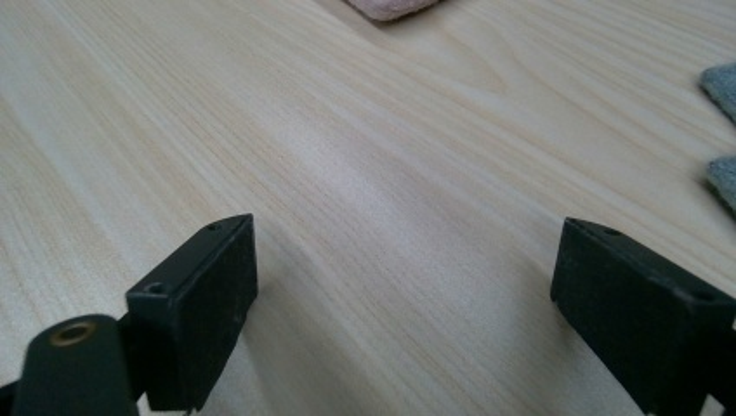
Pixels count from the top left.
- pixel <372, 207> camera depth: 12 cm.
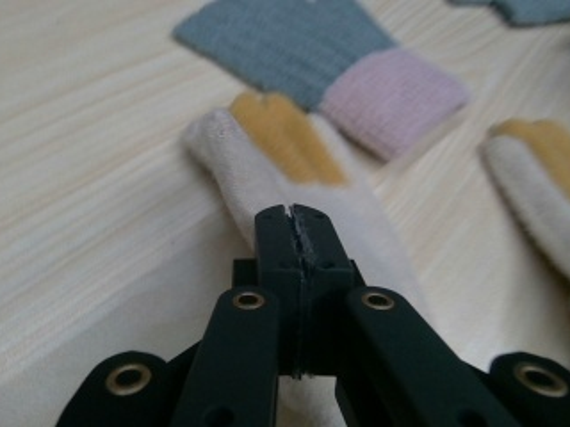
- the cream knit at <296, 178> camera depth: 17 cm.
